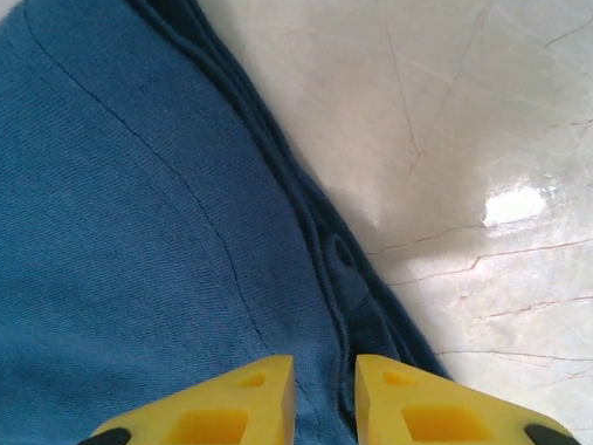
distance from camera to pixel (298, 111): 8.9 centimetres
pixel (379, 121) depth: 8.6 centimetres
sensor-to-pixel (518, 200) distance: 8.8 centimetres
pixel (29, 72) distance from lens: 8.2 centimetres
